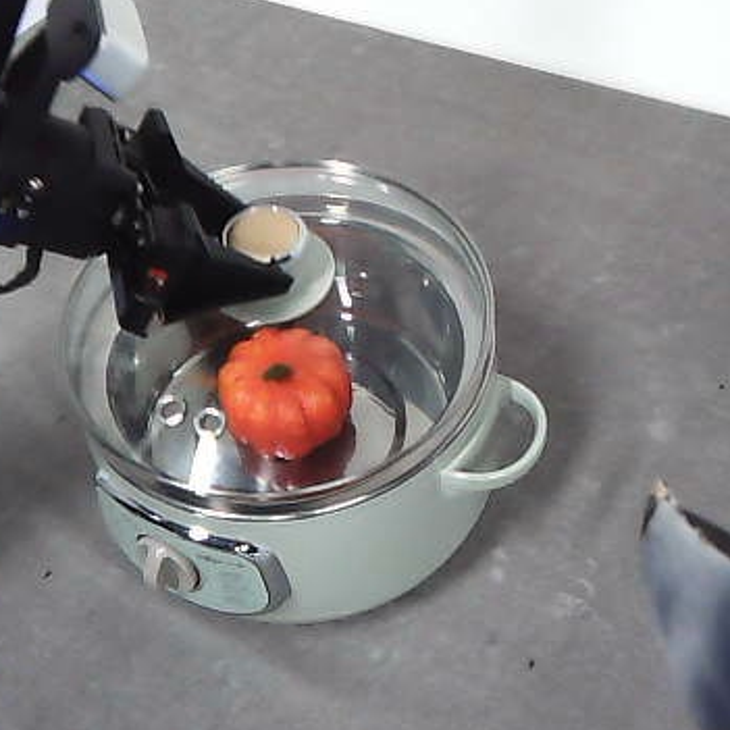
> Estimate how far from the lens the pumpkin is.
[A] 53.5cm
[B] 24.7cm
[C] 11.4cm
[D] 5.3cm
[A]
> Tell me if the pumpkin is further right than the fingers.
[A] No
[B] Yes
[A]
